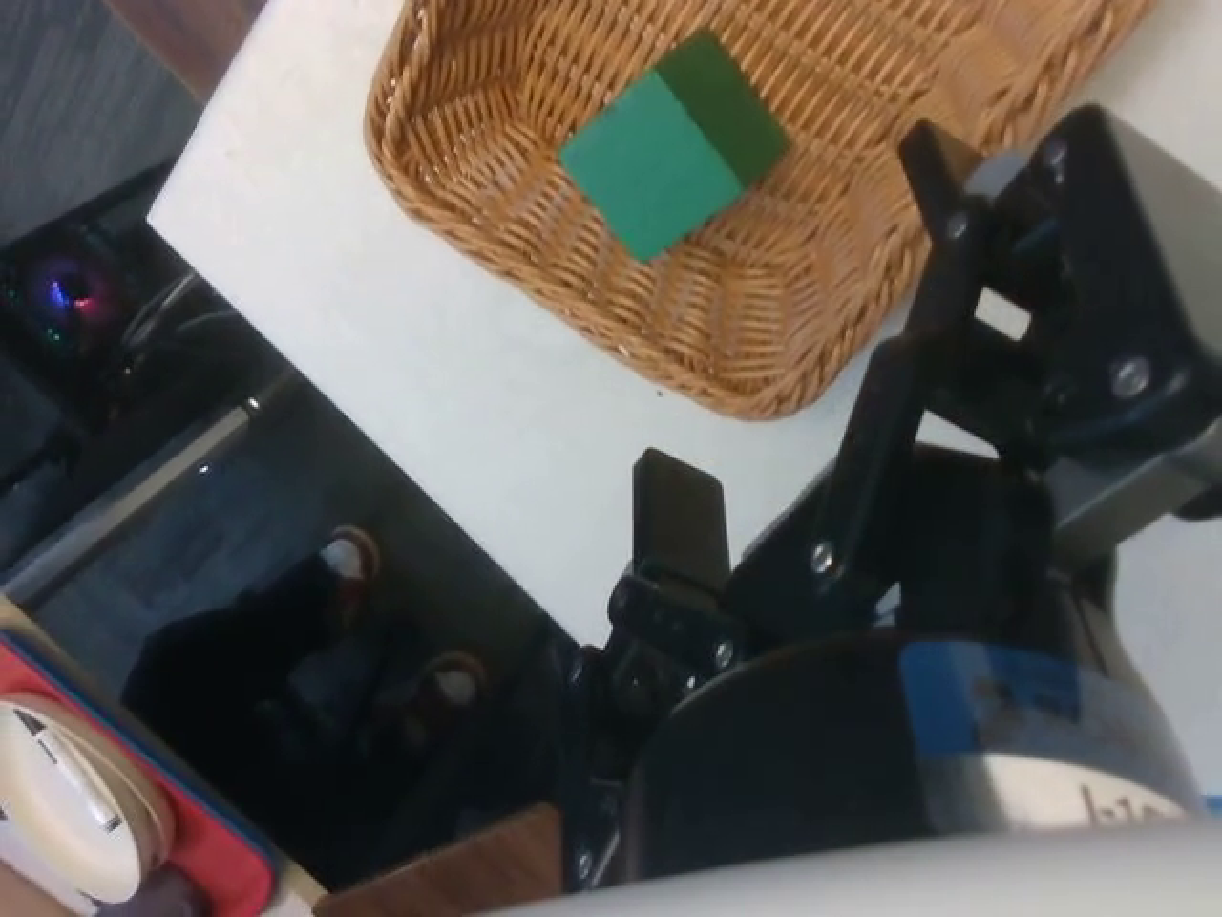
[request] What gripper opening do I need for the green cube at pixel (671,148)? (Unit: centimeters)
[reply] About 6.8 centimeters
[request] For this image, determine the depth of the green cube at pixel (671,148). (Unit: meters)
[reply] About 0.376 meters
